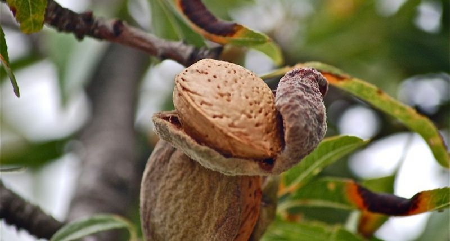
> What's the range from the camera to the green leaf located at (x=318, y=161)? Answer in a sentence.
The green leaf located at (x=318, y=161) has a depth from the camera of 27.0 centimetres.
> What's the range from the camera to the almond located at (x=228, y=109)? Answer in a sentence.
The almond located at (x=228, y=109) has a depth from the camera of 20.4 centimetres.
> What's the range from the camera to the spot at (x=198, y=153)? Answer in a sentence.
The spot at (x=198, y=153) has a depth from the camera of 20.5 centimetres.
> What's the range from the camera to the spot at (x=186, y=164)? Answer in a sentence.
The spot at (x=186, y=164) has a depth from the camera of 22.4 centimetres.
